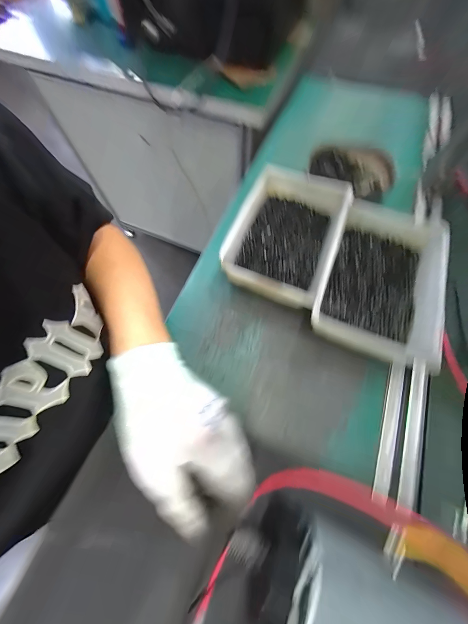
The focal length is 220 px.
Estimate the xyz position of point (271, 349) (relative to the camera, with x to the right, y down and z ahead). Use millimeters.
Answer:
(50, 50, 295)

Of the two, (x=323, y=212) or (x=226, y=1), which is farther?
(x=226, y=1)

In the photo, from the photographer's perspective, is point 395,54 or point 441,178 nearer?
point 441,178

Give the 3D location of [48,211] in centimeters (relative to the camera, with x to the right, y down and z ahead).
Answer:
(-16.1, -8.8, 19.2)

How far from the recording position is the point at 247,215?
1.118ft

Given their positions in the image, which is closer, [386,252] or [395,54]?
[386,252]

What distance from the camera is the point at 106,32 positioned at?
60.4cm

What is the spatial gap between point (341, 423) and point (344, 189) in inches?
12.66

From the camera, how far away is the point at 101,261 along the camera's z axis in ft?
0.785

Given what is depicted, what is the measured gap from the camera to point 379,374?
0.269m

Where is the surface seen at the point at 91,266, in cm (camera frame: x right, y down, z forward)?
(-14.8, -4.7, 22.9)

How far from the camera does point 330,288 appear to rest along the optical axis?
0.965 ft

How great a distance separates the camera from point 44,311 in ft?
0.639

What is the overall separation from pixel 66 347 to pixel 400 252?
16.98 inches

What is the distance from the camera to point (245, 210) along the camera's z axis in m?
0.336

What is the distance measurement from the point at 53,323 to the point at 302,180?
0.380 meters

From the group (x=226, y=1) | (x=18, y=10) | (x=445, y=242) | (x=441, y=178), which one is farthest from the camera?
(x=18, y=10)

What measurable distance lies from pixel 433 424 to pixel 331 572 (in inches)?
12.17

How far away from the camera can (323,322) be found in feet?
0.846

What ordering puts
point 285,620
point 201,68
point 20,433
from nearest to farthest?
1. point 285,620
2. point 20,433
3. point 201,68

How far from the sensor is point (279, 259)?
319 millimetres

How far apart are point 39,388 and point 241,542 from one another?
22.5 centimetres

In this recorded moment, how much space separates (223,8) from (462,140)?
550mm
